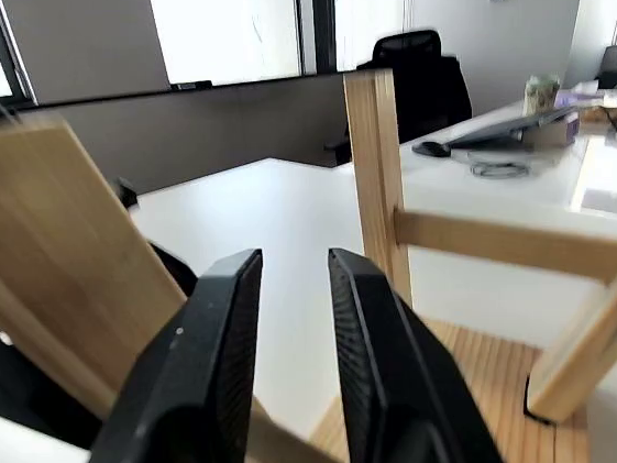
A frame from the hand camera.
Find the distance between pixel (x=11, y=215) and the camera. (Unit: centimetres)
7.3 cm, roughly.
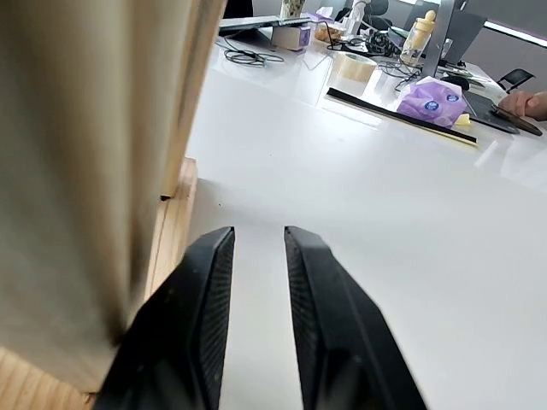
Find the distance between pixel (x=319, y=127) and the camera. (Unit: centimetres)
40.8 cm, roughly.
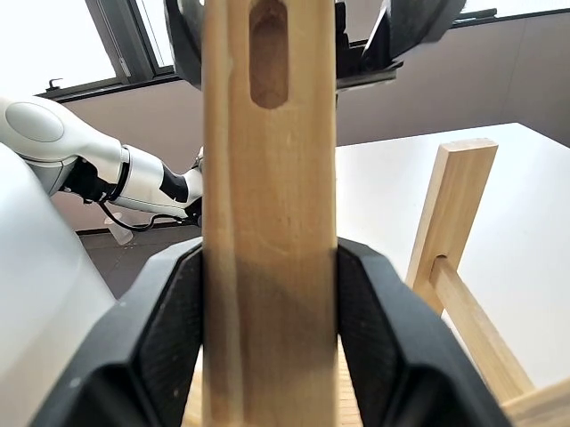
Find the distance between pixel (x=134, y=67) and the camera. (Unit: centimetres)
125.1 cm, roughly.
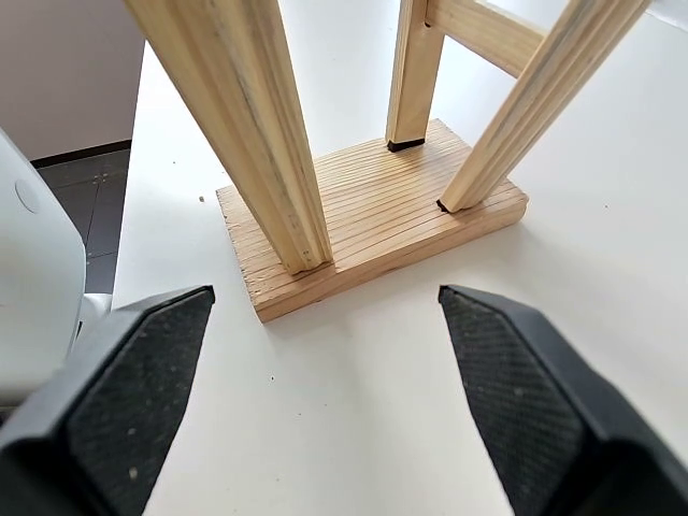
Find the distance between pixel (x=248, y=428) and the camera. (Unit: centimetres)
19.6 cm, roughly.
